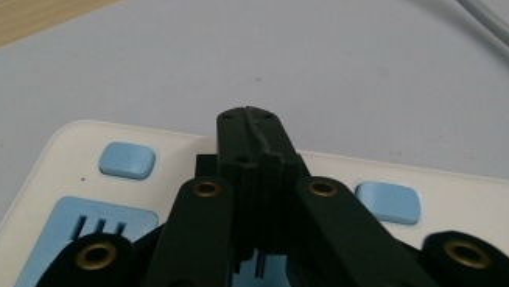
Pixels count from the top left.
Which direction, left or right, must x grow across the image so that the white power strip gets a larger x than the blue switch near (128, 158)? Answer in JSON. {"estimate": "right"}
Which way, right or left in the image, would the blue switch be shoved if the white power strip were pushed straight into it? Answer in JSON. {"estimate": "left"}
